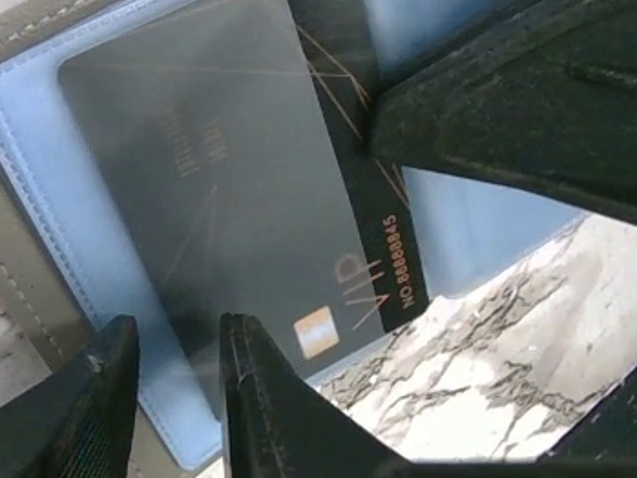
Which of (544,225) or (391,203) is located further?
(544,225)

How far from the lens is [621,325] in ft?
0.872

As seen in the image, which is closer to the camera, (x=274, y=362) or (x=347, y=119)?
(x=274, y=362)

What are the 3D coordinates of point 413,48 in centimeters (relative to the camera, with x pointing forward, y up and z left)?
(16.0, 3.8, -1.8)

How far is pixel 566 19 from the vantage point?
13.1 centimetres

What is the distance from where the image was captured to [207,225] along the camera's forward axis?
0.485 ft

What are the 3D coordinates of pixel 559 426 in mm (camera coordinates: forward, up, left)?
(260, -59, -75)

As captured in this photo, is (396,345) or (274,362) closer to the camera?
(274,362)

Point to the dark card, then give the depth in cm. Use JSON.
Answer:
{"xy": [229, 176], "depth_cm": 14.7}

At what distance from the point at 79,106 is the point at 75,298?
3.6cm

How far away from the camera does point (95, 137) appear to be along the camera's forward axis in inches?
5.21

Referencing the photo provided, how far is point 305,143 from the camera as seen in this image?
153mm

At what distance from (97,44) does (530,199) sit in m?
0.114

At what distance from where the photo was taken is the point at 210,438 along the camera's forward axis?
16.8cm

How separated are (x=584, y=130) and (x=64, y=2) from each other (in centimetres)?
9.2

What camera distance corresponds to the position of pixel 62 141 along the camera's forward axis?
0.426ft

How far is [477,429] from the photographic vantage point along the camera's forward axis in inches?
9.23
